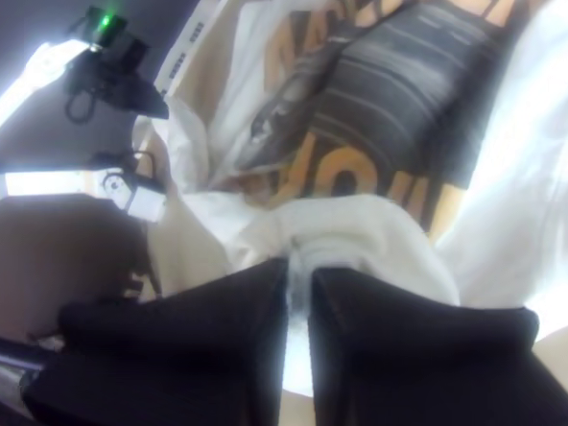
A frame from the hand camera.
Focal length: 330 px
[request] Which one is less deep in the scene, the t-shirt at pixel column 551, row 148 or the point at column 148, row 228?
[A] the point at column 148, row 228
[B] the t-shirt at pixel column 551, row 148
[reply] [B]
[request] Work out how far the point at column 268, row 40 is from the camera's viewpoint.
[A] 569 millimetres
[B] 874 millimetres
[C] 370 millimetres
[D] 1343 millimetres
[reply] [C]
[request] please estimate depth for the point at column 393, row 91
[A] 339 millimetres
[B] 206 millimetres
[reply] [B]
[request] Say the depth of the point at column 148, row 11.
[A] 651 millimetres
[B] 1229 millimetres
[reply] [B]
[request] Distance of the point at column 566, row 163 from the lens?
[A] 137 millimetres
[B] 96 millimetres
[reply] [A]
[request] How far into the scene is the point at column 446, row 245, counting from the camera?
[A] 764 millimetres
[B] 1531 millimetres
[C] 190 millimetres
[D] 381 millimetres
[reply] [C]
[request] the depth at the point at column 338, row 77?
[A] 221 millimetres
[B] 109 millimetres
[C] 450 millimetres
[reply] [A]
